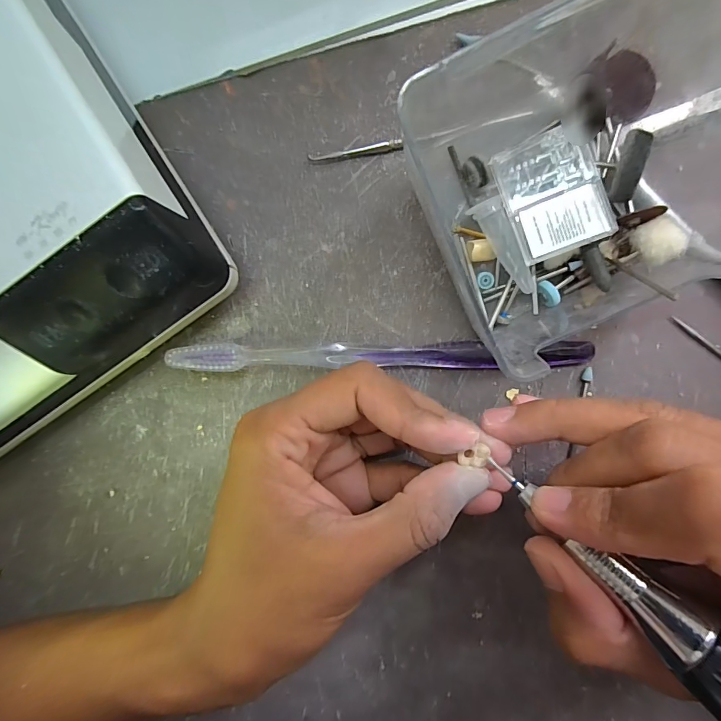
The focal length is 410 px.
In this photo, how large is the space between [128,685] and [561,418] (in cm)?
17.1

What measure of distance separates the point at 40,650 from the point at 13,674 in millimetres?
10

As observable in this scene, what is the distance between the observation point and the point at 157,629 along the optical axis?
0.497 feet

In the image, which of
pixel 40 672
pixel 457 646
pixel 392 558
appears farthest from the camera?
pixel 457 646

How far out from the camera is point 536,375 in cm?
12.7

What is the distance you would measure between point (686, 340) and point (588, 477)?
0.10 m

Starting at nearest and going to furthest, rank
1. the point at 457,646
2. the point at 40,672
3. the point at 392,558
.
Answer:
the point at 392,558 → the point at 40,672 → the point at 457,646

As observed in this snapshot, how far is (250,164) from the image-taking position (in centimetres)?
20.2

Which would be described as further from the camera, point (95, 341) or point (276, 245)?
point (276, 245)

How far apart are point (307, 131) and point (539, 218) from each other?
0.12 meters

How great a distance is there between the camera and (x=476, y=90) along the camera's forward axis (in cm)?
13.6

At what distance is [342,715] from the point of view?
0.634 feet

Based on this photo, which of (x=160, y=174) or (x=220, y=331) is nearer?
(x=160, y=174)

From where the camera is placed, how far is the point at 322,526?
0.14m

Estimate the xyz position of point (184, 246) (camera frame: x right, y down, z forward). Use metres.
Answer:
(-0.064, -0.042, 0.150)

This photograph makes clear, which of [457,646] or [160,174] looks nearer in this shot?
[160,174]

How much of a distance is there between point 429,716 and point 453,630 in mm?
41

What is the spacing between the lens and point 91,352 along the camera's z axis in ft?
0.54

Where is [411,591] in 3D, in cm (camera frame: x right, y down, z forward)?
(2.4, 10.7, 19.0)

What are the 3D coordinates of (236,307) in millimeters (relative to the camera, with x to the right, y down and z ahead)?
(-61, -26, 204)

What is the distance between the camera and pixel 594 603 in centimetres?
11.0

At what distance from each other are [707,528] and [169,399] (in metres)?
0.21

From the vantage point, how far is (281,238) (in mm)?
200
